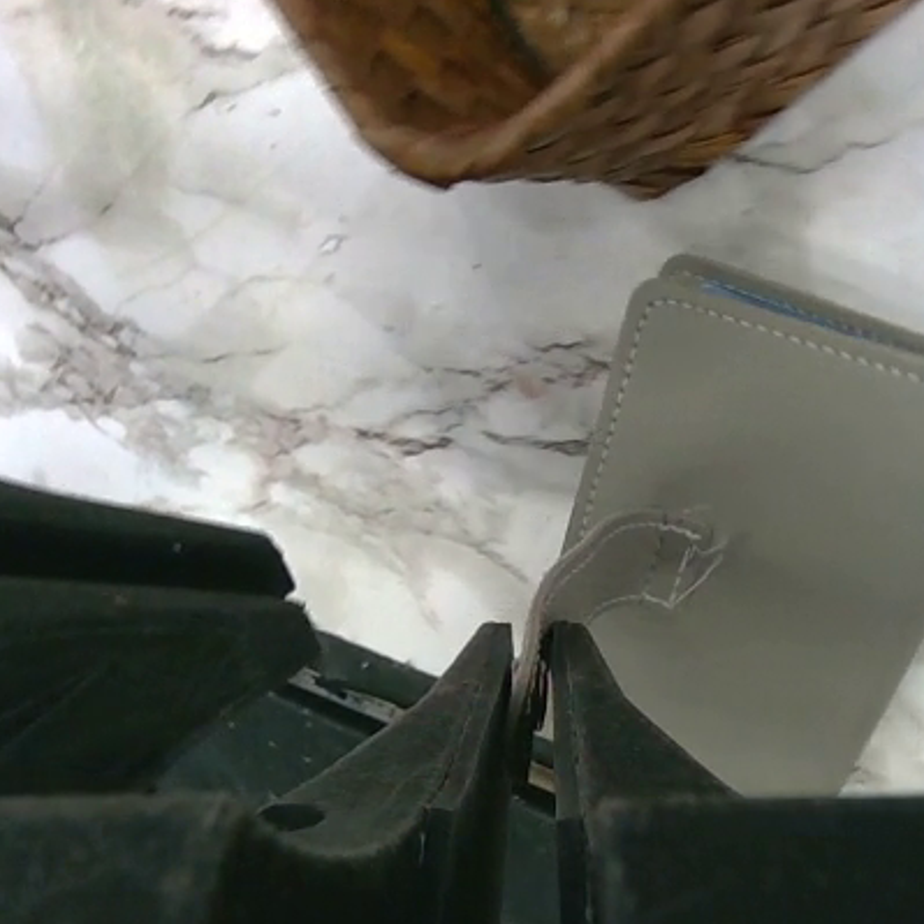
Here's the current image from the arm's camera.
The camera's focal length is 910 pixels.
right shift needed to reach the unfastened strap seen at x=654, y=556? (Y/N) Y.
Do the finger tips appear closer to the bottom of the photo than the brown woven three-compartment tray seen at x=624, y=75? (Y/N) Y.
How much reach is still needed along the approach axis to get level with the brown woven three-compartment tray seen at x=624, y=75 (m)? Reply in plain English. Around 0.036 metres to go.
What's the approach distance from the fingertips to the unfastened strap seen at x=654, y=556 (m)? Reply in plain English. 0.031 metres forward.
